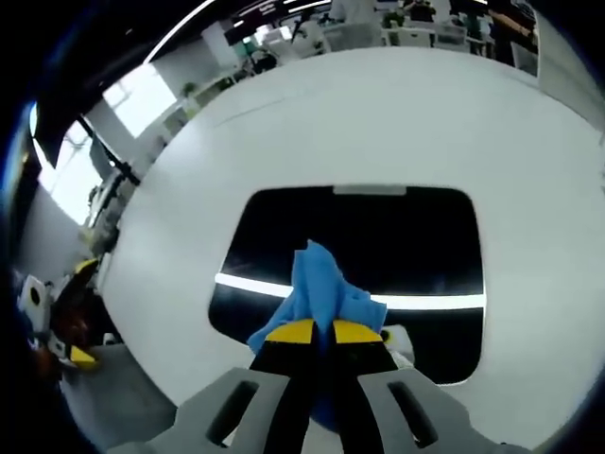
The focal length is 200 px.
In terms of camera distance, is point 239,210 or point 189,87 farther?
point 189,87

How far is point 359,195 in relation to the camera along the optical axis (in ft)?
0.572

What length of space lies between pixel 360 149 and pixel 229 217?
175mm

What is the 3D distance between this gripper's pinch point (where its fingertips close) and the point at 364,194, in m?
0.106

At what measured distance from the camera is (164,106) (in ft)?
10.893

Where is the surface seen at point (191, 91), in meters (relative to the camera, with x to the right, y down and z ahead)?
(-2.519, -2.932, 2.799)

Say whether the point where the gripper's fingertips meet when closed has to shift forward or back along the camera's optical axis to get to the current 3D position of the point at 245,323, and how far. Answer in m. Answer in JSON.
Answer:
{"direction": "forward", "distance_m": 0.019}

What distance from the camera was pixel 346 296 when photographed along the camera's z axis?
113 mm

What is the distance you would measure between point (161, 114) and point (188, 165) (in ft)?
17.738

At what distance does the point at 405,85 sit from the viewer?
0.922 feet

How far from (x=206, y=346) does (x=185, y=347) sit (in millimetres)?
36

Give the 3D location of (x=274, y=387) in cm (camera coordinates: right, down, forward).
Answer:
(-1.3, 5.3, 5.2)

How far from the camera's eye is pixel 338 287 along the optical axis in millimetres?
117

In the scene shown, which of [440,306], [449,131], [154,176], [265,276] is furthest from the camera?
[154,176]

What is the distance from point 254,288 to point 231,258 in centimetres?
4.6

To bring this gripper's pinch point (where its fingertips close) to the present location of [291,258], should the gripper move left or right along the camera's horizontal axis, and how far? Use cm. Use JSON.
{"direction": "left", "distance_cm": 2.9}

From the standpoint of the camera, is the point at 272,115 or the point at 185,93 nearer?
the point at 272,115

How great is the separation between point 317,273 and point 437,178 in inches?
5.83

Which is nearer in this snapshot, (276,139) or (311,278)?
(311,278)

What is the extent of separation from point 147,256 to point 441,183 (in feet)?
1.433

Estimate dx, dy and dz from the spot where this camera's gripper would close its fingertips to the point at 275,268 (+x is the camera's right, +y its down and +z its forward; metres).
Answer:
(-0.042, -0.025, 0.037)

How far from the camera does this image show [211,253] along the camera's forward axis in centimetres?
20.8

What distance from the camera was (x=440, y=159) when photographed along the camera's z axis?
172 millimetres

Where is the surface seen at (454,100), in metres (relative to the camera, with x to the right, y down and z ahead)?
(0.243, -0.226, 0.221)

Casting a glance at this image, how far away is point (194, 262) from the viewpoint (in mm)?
210

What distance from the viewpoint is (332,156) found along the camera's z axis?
0.222 m

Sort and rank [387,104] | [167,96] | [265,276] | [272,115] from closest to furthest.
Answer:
[265,276] < [387,104] < [272,115] < [167,96]
